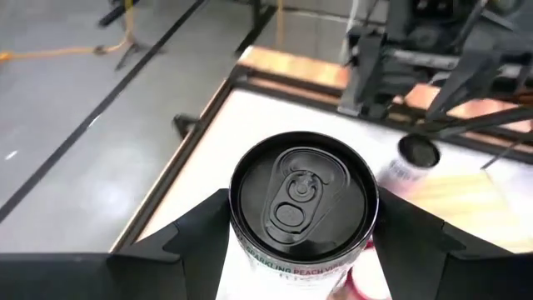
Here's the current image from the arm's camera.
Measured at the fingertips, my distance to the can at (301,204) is 1.3 cm.
